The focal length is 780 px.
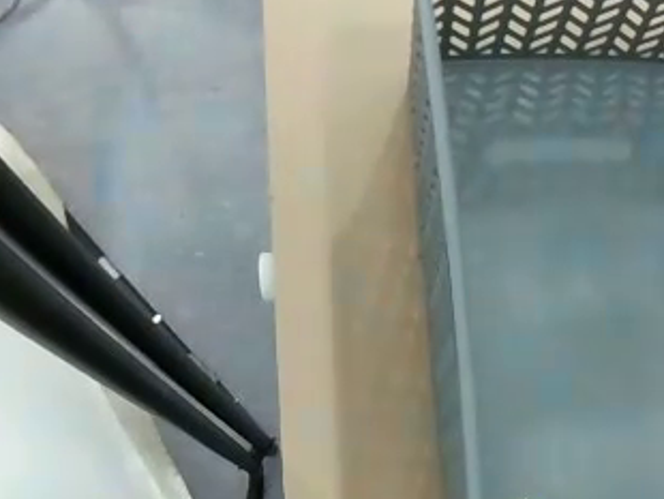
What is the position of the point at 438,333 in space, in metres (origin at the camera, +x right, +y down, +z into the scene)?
(0.047, 0.036, 0.339)

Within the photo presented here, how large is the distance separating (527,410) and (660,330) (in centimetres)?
8.5

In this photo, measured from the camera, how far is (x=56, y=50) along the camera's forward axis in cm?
152.0

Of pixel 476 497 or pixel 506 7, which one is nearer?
pixel 476 497

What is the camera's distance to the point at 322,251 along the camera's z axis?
1.316 ft

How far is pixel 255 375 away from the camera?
1275mm

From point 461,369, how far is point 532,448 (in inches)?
5.11

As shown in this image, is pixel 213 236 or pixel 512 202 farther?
pixel 213 236

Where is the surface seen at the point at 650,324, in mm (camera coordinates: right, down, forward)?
(166, 37, 382)

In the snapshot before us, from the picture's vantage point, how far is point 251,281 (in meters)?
1.333

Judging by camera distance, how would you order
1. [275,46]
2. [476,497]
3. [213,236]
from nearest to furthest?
[476,497] → [275,46] → [213,236]

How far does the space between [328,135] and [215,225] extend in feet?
3.171

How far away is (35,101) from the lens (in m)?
1.475

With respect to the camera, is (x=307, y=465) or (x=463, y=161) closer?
(x=307, y=465)

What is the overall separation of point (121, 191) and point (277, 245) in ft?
3.476

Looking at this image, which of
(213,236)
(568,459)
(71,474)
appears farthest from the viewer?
(213,236)

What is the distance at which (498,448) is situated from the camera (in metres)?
0.361

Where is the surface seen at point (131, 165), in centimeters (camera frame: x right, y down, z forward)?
(-37.2, -15.9, 141.4)

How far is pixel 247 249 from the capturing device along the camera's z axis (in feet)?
4.441

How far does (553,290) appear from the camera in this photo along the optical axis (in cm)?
38.9

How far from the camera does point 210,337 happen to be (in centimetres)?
129.6

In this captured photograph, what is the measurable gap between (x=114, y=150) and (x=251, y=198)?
0.286 metres

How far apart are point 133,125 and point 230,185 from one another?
0.236 metres
